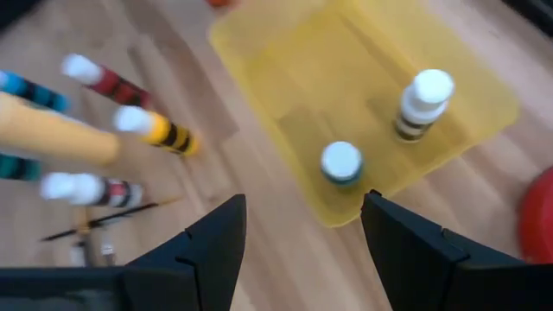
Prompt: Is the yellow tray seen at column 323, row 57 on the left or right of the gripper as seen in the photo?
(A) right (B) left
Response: (A) right

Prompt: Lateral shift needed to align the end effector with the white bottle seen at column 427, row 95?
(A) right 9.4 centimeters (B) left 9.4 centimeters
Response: (A) right 9.4 centimeters

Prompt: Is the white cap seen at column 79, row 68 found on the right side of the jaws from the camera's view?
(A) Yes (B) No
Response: (B) No

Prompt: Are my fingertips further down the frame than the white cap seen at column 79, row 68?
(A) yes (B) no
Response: (A) yes

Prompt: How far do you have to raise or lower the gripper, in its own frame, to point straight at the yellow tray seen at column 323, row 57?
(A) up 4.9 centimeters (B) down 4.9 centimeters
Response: (A) up 4.9 centimeters

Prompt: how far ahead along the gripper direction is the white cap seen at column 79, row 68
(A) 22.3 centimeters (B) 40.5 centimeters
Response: (A) 22.3 centimeters

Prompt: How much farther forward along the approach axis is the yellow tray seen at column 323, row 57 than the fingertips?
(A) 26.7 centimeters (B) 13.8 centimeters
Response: (A) 26.7 centimeters

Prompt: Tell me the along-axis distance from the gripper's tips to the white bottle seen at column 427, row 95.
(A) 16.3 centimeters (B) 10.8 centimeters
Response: (B) 10.8 centimeters

